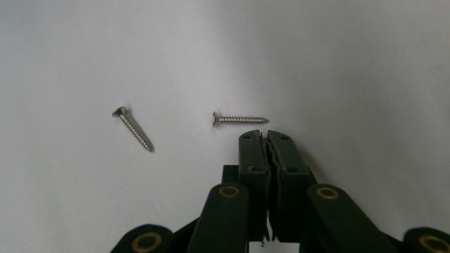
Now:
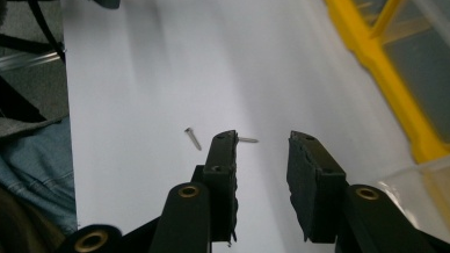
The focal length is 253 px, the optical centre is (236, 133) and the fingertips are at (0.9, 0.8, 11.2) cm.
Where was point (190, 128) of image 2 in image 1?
[124, 107]
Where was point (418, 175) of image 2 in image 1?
out of view
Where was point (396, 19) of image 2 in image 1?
out of view
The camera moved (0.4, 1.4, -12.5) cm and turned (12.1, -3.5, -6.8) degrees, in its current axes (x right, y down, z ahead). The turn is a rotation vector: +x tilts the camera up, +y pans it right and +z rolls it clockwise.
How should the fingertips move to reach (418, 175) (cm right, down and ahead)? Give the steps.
In image 1: out of view, so can't triangulate
Depth ≈ 20.6 cm
Right of the camera ≈ 15.0 cm
Down from the camera ≈ 3.5 cm
From the fingertips = (right, down, depth) − fingertips = (15.0, 3.5, 20.6) − (0.9, 0.8, 11.2) = (14.1, 2.7, 9.4) cm
If I closed now, would that point be between the fingertips? no
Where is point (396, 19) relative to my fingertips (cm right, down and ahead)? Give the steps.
In image 1: out of view, so can't triangulate
Depth ≈ 20.1 cm
Right of the camera ≈ 12.8 cm
Down from the camera ≈ -9.2 cm
From the fingertips = (right, down, depth) − fingertips = (12.8, -9.2, 20.1) − (0.9, 0.8, 11.2) = (11.9, -10.0, 8.9) cm
If I closed now, would that point be between the fingertips? no
